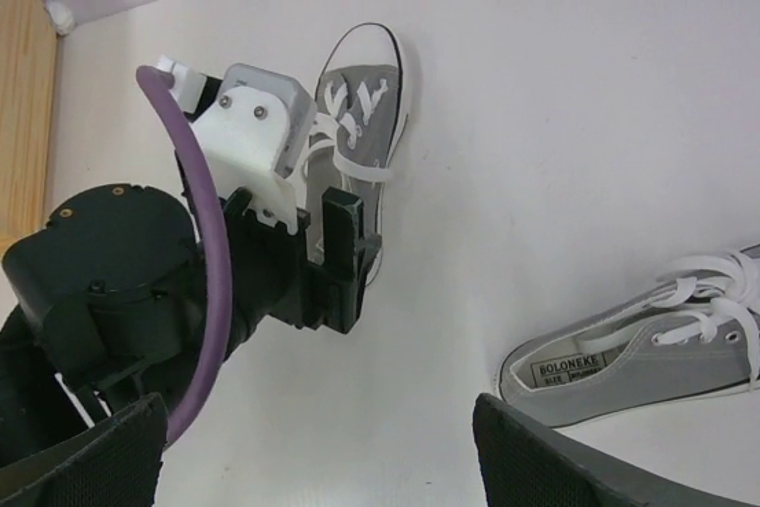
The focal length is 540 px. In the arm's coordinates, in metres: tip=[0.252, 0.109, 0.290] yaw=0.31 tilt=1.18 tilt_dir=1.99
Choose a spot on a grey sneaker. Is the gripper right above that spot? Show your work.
Grey sneaker: at (685, 342)
Where the gripper would land: (418, 461)
Offset right in the image ≈ 0.172 m
Offset up in the image ≈ 0.062 m
Image right, in the arm's axes = (cos(yaw), sin(yaw)) = (cos(0.31), sin(0.31)) = (0.952, 0.305)
Image up, in the arm's axes = (-sin(yaw), cos(yaw)) = (-0.305, 0.952)
Move = offset right · image right + offset up · image up = 0.172 · (0.952, 0.305) + 0.062 · (-0.305, 0.952) = (0.145, 0.111) m
New position = tip + move = (0.252, 0.109) + (0.145, 0.111) = (0.397, 0.220) m
Length of the move = √(0.145² + 0.111²) = 0.183 m
Lined up (within 0.02 m)? 0.183 ≥ 0.02, so no
